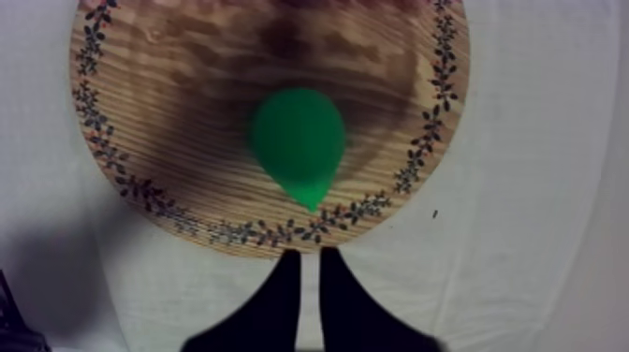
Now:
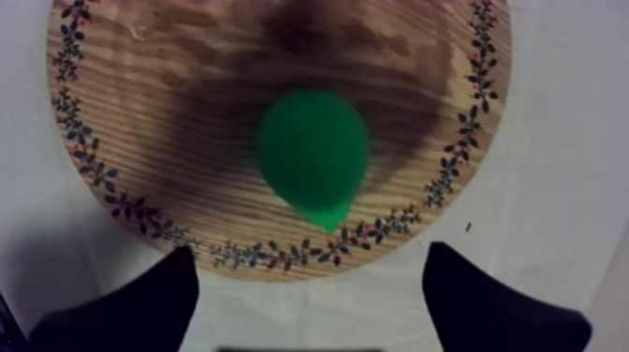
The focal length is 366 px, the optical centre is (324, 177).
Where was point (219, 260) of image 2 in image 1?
[214, 237]
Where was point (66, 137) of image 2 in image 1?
[84, 124]
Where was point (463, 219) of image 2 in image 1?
[431, 206]
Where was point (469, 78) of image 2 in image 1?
[432, 81]
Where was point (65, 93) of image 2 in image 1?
[85, 85]
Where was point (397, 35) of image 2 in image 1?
[370, 44]
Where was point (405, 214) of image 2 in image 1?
[377, 199]
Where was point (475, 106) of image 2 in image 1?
[437, 105]
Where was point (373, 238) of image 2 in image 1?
[349, 219]
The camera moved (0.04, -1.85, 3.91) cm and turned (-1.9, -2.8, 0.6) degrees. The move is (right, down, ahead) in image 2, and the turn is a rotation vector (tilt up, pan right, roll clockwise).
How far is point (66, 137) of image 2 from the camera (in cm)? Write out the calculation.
Same point in image 1: (84, 124)
Lens distortion: too large to triangulate
Depth ≈ 18.9 cm
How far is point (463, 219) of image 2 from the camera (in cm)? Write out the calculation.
Same point in image 1: (431, 206)
Lens distortion: too large to triangulate
Depth ≈ 26.7 cm
